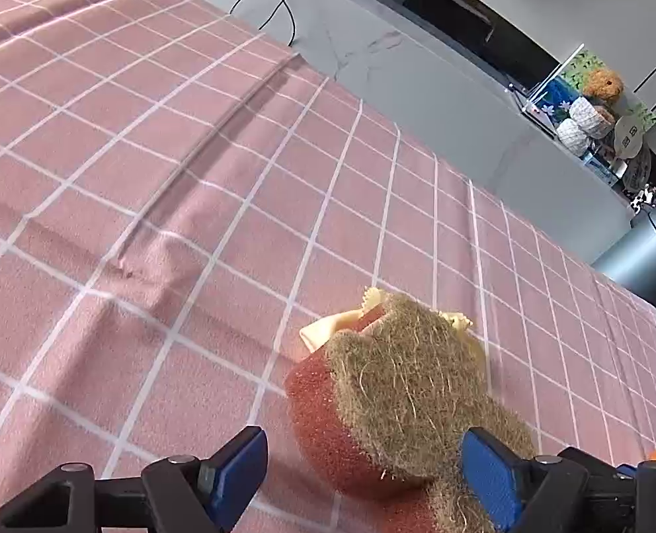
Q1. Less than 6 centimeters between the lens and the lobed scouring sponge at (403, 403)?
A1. No.

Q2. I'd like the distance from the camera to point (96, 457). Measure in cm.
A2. 13.1 centimeters.

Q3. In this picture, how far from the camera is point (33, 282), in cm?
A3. 15.7 centimeters.

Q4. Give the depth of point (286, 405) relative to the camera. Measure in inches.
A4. 7.1 inches.

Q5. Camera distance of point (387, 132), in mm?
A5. 399 millimeters.

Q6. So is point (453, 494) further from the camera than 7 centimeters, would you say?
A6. Yes.

